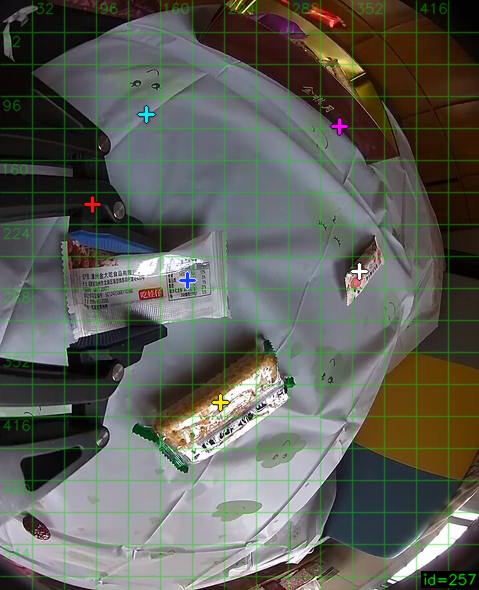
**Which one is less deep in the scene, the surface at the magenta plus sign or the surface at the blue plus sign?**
The surface at the blue plus sign

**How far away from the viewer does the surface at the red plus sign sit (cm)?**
6.2 cm

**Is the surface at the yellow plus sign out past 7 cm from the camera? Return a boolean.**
True

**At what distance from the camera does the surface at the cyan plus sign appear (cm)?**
10.7 cm

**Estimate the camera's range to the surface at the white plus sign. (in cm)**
17.6 cm

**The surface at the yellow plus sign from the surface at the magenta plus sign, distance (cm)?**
29.5 cm

